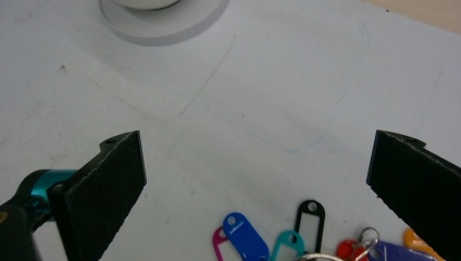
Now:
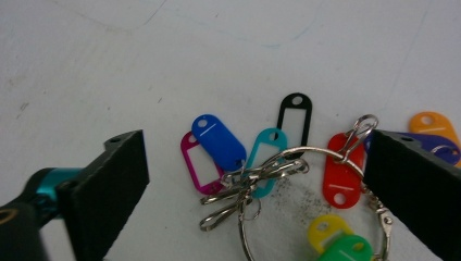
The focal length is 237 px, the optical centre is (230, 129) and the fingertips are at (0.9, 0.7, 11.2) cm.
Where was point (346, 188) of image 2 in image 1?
out of view
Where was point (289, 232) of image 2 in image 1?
out of view
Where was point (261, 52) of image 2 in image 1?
[282, 156]
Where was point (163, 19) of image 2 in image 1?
[195, 112]
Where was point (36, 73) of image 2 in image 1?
[77, 153]
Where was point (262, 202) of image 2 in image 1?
out of view
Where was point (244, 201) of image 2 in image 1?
out of view
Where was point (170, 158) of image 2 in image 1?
[202, 251]
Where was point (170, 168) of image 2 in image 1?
[202, 260]
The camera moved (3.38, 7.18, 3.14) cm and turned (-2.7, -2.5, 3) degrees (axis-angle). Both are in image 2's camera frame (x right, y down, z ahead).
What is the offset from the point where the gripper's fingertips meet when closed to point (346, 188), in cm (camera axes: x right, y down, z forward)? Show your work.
Match in image 1: out of view, so can't triangulate
Depth ≈ 14.5 cm
Right of the camera = (x − centre x) × depth ÷ focal length = (346 − 230) × 14.5 ÷ 237 = 7.1 cm
Down from the camera = (y − centre y) × depth ÷ focal length = (188 − 129) × 14.5 ÷ 237 = 3.6 cm
From the fingertips = (right, down, depth) − fingertips = (7.1, 3.6, 14.5) − (0.9, 0.7, 11.2) = (6.2, 2.9, 3.3) cm
Is that point where the fingertips would close? no
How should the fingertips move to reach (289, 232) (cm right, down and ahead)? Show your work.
Match in image 1: out of view, so can't triangulate
Depth ≈ 14.6 cm
Right of the camera = (x − centre x) × depth ÷ focal length = (289 − 230) × 14.6 ÷ 237 = 3.6 cm
Down from the camera = (y − centre y) × depth ÷ focal length = (232 − 129) × 14.6 ÷ 237 = 6.3 cm
From the fingertips = (right, down, depth) − fingertips = (3.6, 6.3, 14.6) − (0.9, 0.7, 11.2) = (2.7, 5.6, 3.4) cm
Is that point where the fingertips would close? no
